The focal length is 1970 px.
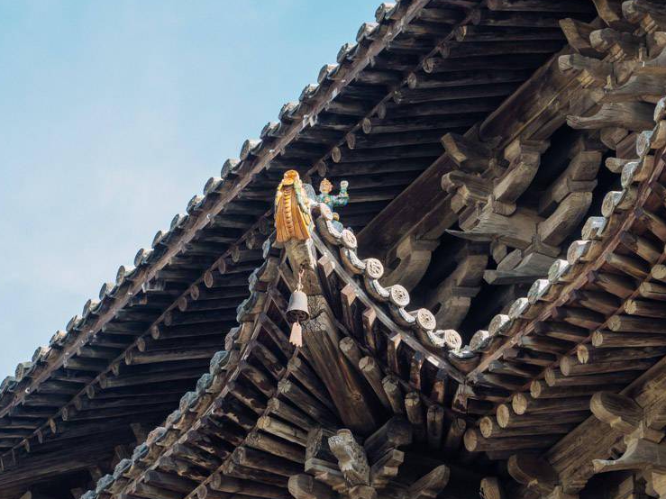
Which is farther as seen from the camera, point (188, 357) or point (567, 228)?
point (188, 357)

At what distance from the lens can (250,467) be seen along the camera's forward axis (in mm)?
13317

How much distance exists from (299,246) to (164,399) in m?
5.55

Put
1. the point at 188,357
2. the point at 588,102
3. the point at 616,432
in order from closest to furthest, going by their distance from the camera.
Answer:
the point at 616,432 → the point at 588,102 → the point at 188,357

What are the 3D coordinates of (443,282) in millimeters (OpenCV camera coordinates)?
(860, 255, 15300)

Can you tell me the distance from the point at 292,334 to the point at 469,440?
1.33 m

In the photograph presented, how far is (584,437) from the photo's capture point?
1209cm

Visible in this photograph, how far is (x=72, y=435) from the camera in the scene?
58.5ft

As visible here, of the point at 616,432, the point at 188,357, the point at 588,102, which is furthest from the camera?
the point at 188,357

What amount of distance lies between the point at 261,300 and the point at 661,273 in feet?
9.88

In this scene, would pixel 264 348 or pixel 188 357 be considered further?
pixel 188 357

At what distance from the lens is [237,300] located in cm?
1662

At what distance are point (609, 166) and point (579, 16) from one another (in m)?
1.53

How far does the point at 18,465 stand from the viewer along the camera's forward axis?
18143mm

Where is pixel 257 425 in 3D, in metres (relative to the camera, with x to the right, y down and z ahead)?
(-0.50, 1.17, 13.11)

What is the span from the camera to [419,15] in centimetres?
1404

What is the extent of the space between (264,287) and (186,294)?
3.58 meters

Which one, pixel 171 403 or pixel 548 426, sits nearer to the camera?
pixel 548 426

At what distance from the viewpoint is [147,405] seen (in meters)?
17.7

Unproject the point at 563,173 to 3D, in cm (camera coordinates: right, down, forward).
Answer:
(171, -57, 1465)

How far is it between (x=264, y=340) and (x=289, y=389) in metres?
0.36

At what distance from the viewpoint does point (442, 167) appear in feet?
50.6

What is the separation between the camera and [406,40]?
46.9 feet
